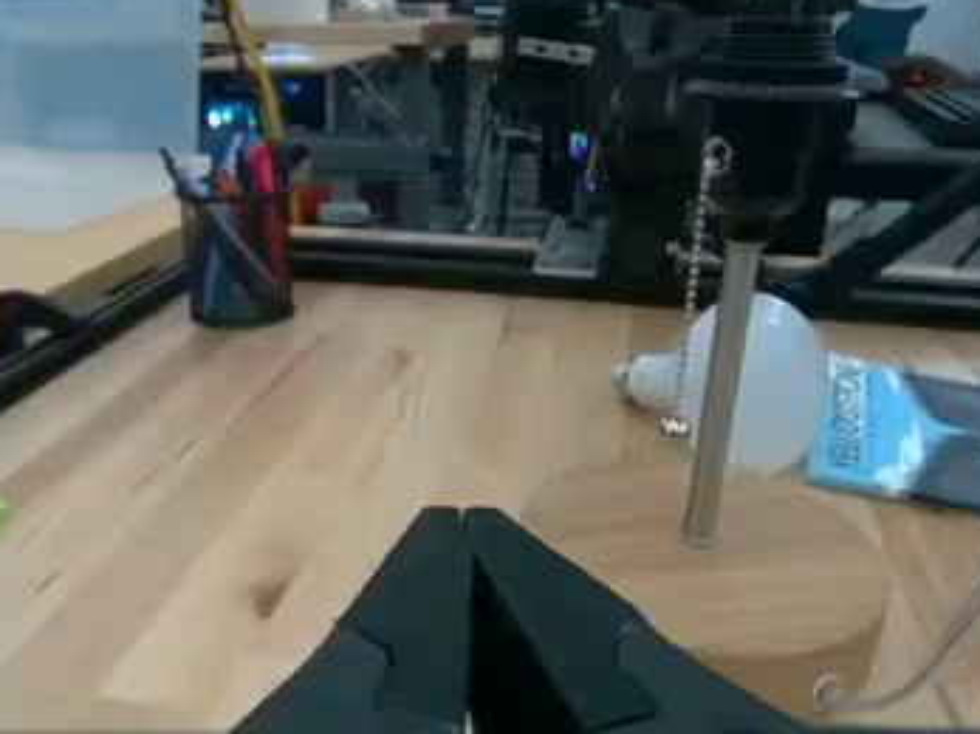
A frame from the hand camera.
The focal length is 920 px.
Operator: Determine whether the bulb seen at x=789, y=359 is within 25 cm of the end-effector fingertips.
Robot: nope
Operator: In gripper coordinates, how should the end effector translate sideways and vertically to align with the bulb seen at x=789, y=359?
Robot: right: 19.7 cm, down: 9.2 cm
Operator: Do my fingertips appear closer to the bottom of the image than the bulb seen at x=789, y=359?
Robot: yep
